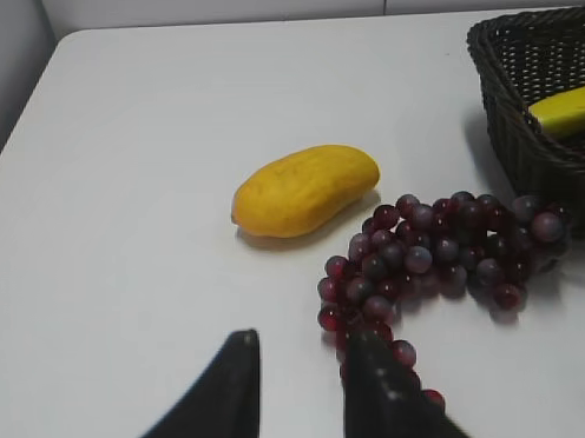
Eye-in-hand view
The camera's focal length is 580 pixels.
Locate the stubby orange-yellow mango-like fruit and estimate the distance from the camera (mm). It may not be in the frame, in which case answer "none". (303, 190), 418 mm
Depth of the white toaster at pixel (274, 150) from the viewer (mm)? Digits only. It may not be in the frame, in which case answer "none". none
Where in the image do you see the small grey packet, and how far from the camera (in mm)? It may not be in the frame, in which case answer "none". none
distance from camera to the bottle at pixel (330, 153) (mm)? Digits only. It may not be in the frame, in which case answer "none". none
